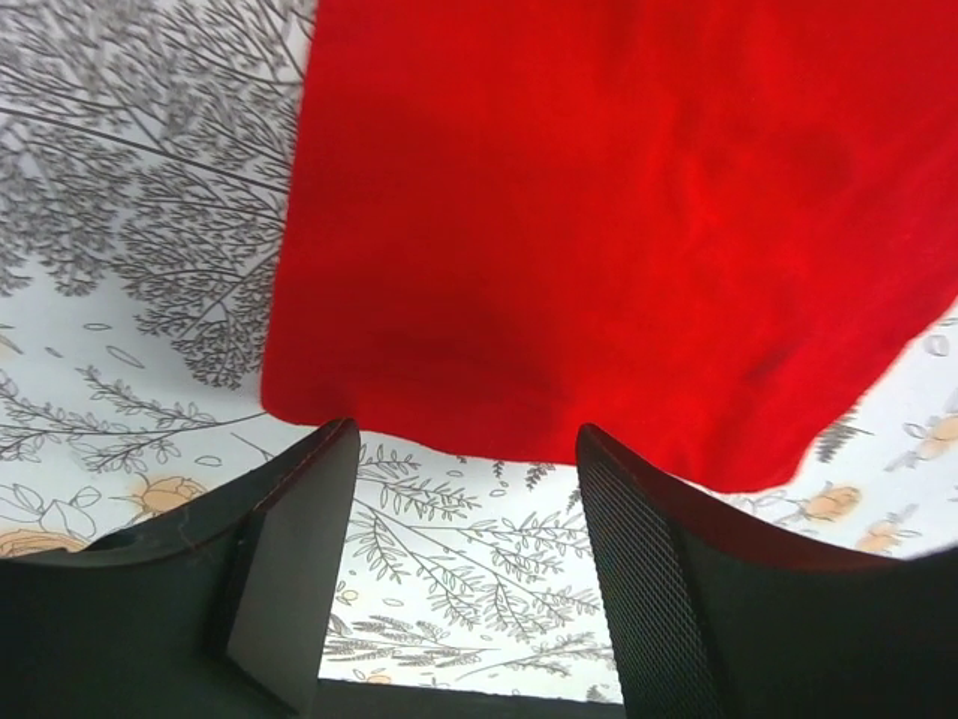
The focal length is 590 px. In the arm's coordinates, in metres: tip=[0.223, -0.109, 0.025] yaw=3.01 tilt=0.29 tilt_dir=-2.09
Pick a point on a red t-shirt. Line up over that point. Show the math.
Red t-shirt: at (656, 220)
Where the gripper would land: (457, 403)
Offset right in the image ~ 0.046 m
Offset up in the image ~ 0.050 m
Image right, in the arm's axes = (cos(yaw), sin(yaw)) = (cos(3.01), sin(3.01)) = (-0.991, 0.131)
Image up, in the arm's axes = (-sin(yaw), cos(yaw)) = (-0.131, -0.991)
Move = offset right * image right + offset up * image up = 0.046 * (-0.991, 0.131) + 0.050 * (-0.131, -0.991) = (-0.052, -0.044) m
Goal = tip + move = (0.223, -0.109) + (-0.052, -0.044) = (0.171, -0.153) m
Distance to move = sqrt((-0.052)**2 + (-0.044)**2) = 0.068 m
Lined up before the move (within 0.02 m)? 0.068 >= 0.02, so no
